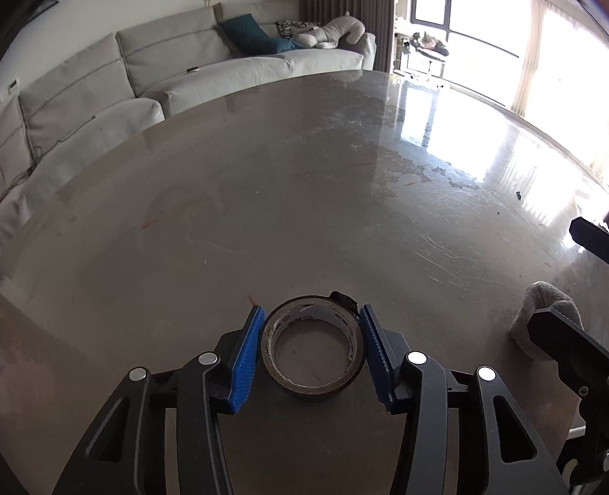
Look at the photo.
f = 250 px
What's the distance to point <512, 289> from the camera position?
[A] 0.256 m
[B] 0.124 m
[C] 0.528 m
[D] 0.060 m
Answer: [B] 0.124 m
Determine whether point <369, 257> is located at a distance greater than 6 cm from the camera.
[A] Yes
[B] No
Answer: [A] Yes
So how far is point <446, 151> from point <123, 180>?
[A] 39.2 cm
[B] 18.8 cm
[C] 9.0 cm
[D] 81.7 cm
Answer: [A] 39.2 cm
